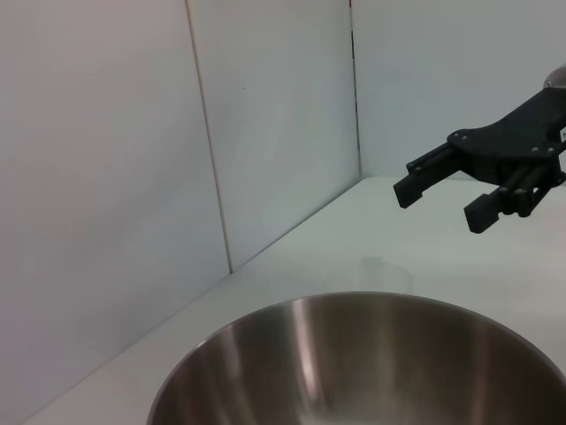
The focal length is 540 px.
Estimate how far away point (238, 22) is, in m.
0.609
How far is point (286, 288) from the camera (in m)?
0.596
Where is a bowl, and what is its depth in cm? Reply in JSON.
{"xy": [340, 359], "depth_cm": 38.2}
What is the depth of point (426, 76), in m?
0.826
